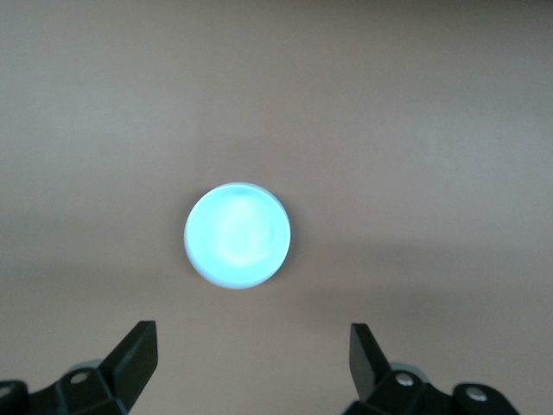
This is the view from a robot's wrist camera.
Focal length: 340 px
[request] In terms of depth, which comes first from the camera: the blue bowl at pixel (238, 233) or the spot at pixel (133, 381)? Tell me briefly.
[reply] the spot at pixel (133, 381)
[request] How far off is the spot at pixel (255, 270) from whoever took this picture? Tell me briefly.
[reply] About 0.404 m.
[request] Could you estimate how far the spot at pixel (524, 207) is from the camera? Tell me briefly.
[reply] The depth is 0.439 m.
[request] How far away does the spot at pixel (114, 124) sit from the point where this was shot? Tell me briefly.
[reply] It's 0.408 m away.
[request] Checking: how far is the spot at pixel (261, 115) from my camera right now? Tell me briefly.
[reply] 0.415 m from the camera.
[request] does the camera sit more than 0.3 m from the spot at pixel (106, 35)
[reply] yes
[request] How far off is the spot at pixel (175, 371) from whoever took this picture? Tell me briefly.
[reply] The depth is 0.440 m.
